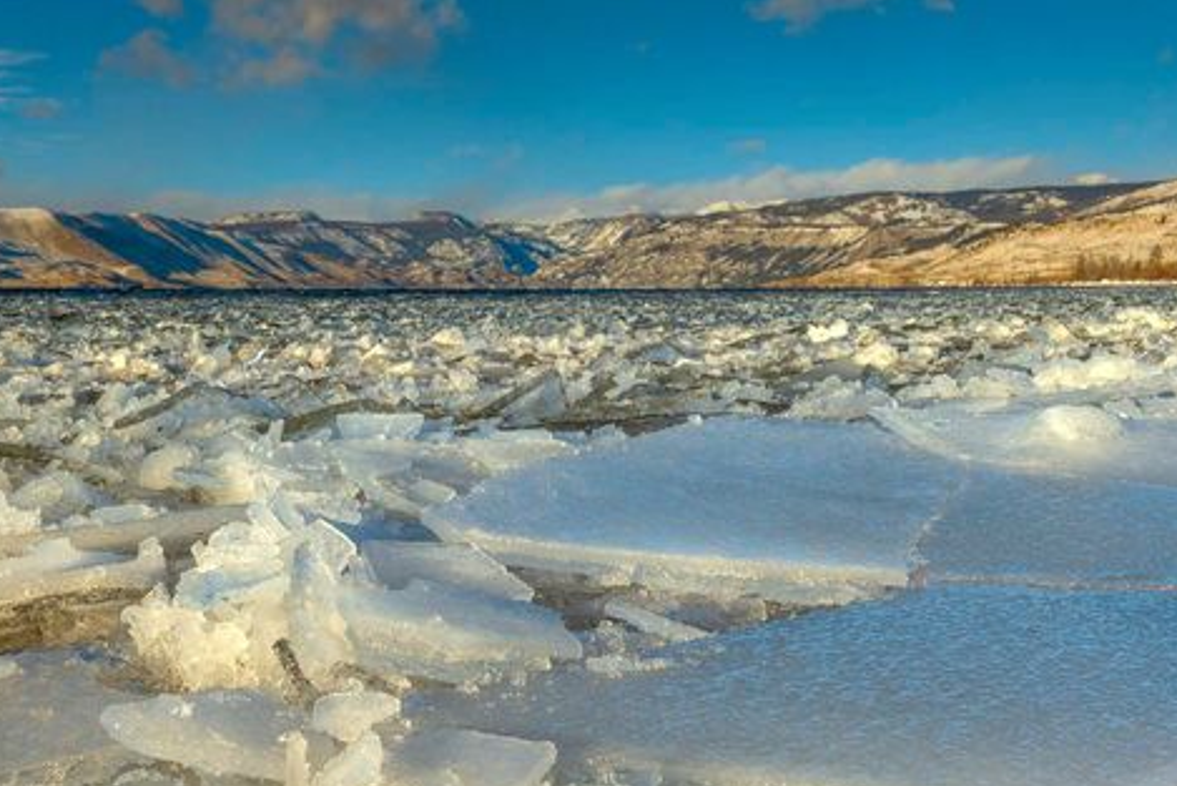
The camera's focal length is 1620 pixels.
how far away is the ice rubble at (332, 611) from the camera in this shot
Measure in m.
Answer: around 2.55 meters
Tell me the distance between the camera and the spot at (176, 619). Measure in m.
Answer: around 2.55 meters
Give me the depth of the ice chunk at (716, 506). Measure in m.
Answer: around 3.39 meters
Depth to the spot at (232, 611), please. Measure in m.
Answer: around 2.55 meters
Say the depth of the spot at (33, 759). Measure in m.
Answer: around 2.22 meters
Roughly how far is the ice rubble at (332, 611) from the ice chunk at (716, 506) in the actual scene in m?
Answer: around 1.11 meters
How far is the spot at (257, 624) from where the picture was taken in m?
Answer: around 2.54 meters
